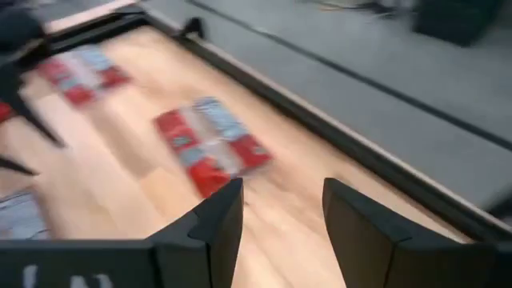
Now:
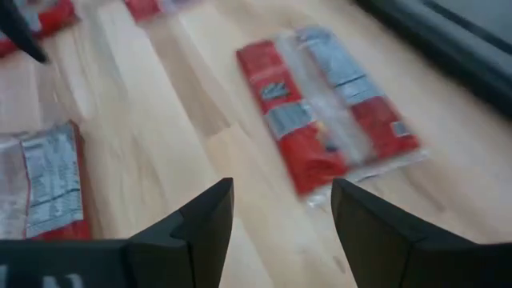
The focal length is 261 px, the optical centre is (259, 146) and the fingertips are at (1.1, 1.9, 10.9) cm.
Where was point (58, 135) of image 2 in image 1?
[20, 197]
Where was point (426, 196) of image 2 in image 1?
[276, 185]
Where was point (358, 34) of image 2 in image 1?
[234, 98]
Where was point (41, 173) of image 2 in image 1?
[10, 226]
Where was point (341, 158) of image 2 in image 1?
[225, 173]
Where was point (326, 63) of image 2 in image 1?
[213, 119]
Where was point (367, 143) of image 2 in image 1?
[240, 162]
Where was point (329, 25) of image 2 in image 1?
[215, 95]
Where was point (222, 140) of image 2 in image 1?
[151, 178]
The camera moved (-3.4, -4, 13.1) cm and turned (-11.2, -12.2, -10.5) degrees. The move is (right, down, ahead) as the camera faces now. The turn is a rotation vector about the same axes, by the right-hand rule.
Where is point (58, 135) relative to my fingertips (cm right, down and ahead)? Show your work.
In image 1: (20, 197)
Lens distortion: small
Corrected for the turn = (20, 197) rotated by (11.2, 12.2, 10.5) degrees = (107, 109)
Shift in x = 107 - 58 = 49 px
Pixels from centre = 107 - 259 = -152 px
Depth = (focal length * move right - pixels from centre * move ahead) / shift = (261 * (-3.4) - (-152) * 13.1) / 49 = (-887.4 - (-1991.2)) / 49 = 1103.8 / 49 = 22.5 cm
Right of the camera ~ -17.6 cm
Down from the camera ~ -0.9 cm
From the fingertips = (right, down, depth) - fingertips = (-17.6, -0.9, 22.5) - (1.1, 1.9, 10.9) = (-18.7, -2.8, 11.6) cm
Between the fingers? no
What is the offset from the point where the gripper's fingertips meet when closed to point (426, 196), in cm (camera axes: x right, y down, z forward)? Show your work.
In image 1: (276, 185)
Lens distortion: small
Corrected for the turn = (276, 185) rotated by (11.2, 12.2, 10.5) degrees = (330, 142)
Shift in x = 330 - 426 = -96 px
Pixels from centre = 330 - 259 = 71 px
Depth = (focal length * move right - pixels from centre * move ahead) / shift = (261 * (-3.4) - 71 * 13.1) / (-96) = (-887.4 - 930.1) / (-96) = -1817.5 / (-96) = 18.9 cm
Right of the camera ~ 12.2 cm
Down from the camera ~ 3.7 cm
From the fingertips = (right, down, depth) - fingertips = (12.2, 3.7, 18.9) - (1.1, 1.9, 10.9) = (11.1, 1.8, 8.0) cm
Between the fingers? no
